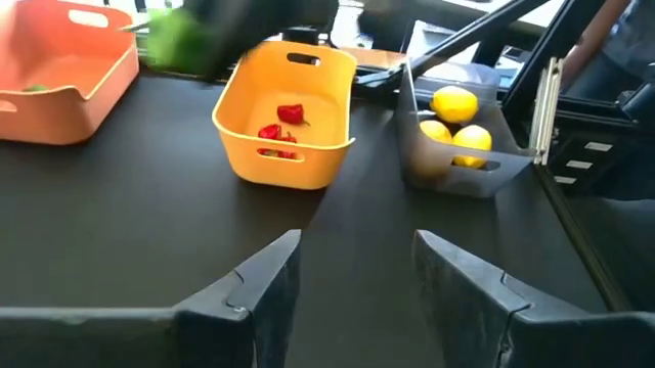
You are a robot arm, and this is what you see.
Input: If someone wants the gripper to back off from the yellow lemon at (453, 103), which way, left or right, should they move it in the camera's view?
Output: left
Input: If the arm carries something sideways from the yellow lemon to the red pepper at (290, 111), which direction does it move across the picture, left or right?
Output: left
